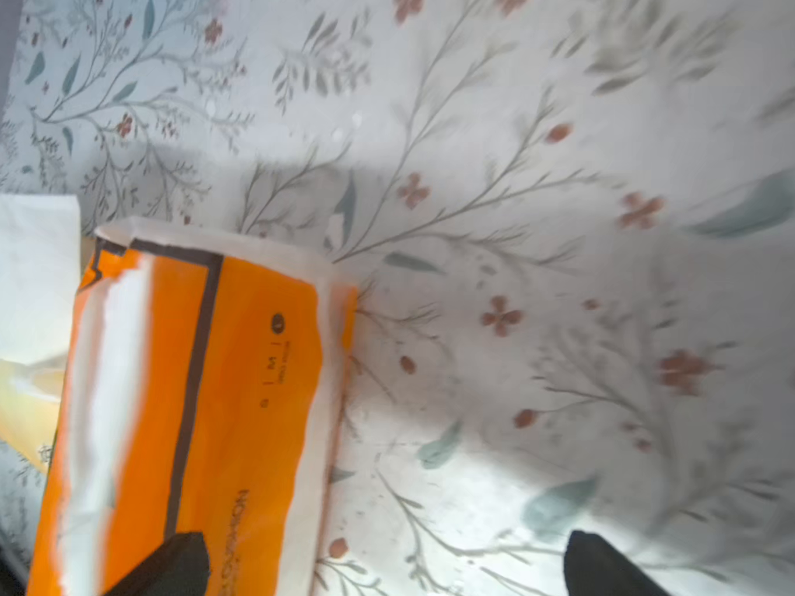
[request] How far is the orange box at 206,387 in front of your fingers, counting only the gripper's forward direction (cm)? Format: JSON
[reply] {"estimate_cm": 3.4}
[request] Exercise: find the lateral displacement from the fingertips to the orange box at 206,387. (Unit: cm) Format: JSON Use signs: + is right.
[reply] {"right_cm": -5.3}
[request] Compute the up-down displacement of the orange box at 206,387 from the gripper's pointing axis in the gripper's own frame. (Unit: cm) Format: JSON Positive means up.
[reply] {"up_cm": 2.3}
